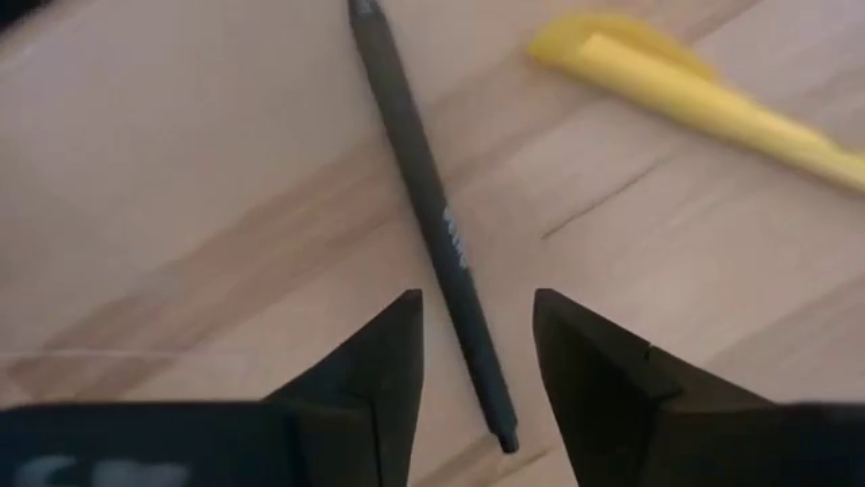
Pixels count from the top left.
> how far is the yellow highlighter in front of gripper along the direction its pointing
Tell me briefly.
0.8 in.
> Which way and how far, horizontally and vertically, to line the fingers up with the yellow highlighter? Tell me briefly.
The move is 1.2 in to the right and 2.5 in up.
